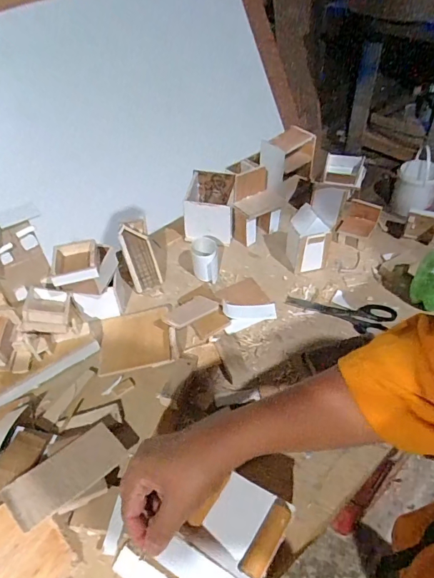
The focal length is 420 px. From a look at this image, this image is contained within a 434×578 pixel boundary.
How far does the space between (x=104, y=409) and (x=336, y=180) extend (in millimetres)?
515

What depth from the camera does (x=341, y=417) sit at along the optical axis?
0.343 m

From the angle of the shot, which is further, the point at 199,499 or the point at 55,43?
the point at 55,43

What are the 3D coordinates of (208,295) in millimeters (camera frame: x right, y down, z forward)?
(-13, 11, 633)

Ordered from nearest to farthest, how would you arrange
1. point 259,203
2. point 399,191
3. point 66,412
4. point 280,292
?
point 66,412 → point 280,292 → point 259,203 → point 399,191

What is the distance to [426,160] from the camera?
192.3 centimetres

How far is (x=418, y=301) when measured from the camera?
0.601 meters

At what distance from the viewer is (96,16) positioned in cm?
116.6

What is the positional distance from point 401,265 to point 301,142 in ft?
0.962

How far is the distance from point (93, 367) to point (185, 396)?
15.1 centimetres

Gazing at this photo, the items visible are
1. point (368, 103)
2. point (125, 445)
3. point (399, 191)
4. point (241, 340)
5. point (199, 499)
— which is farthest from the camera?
point (368, 103)

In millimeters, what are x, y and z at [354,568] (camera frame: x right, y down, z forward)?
(348, 710, 1036)

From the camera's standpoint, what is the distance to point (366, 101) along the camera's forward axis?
2421 mm

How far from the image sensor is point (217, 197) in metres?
0.768

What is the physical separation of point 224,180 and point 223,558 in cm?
57.4

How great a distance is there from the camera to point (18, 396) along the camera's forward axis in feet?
1.761

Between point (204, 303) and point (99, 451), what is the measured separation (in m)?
0.249

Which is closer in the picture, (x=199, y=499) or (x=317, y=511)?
(x=199, y=499)

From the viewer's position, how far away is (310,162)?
2.644ft

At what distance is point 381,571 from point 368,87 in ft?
7.287

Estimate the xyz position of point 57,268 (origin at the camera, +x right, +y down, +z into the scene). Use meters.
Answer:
(-0.226, -0.028, 0.582)

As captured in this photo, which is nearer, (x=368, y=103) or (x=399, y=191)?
(x=399, y=191)

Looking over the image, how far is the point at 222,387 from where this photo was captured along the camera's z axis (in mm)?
533
